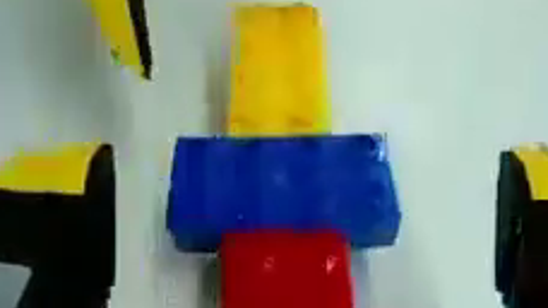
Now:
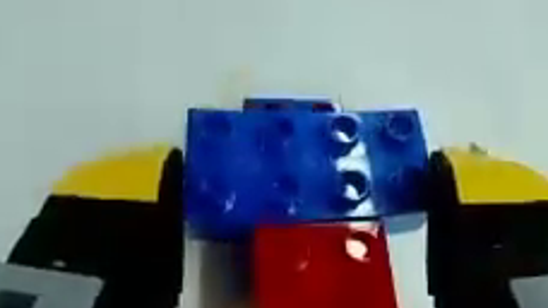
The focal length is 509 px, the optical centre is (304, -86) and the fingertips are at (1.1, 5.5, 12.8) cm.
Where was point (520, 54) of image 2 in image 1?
[512, 68]
